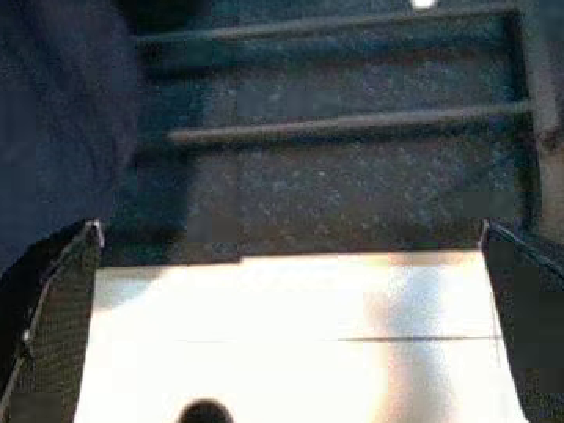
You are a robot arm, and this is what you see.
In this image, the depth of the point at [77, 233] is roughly 4 in.
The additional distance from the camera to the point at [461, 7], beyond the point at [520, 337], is 21 in.
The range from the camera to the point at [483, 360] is 26 in.
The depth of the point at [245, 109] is 29 in.
